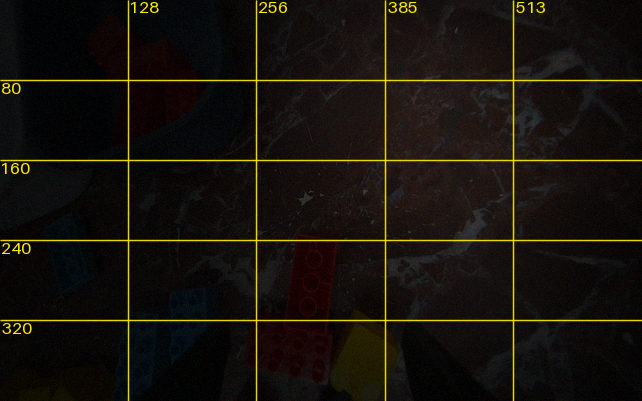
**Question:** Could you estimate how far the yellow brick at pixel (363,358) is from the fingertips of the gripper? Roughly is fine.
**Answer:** 8 centimetres

